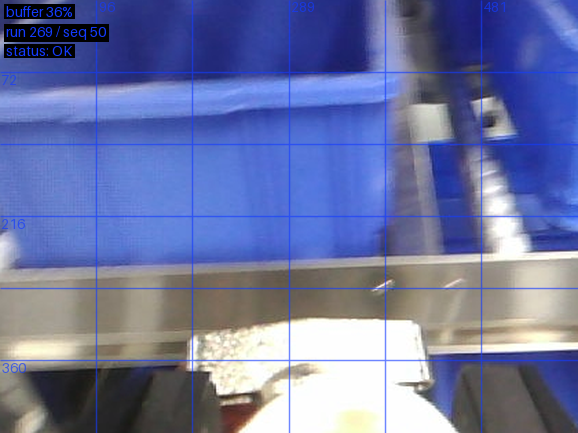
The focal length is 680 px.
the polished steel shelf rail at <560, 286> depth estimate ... 54.3 centimeters
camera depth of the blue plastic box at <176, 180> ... 52.0 centimeters
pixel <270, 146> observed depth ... 50.4 centimeters
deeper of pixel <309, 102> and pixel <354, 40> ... Pixel <354, 40>
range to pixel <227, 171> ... 51.5 centimeters
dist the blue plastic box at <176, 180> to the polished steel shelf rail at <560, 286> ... 31.5 centimeters
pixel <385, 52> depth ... 51.9 centimeters
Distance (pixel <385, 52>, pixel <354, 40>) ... 45.8 centimeters
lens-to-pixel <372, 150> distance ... 50.0 centimeters
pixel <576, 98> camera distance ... 53.7 centimeters
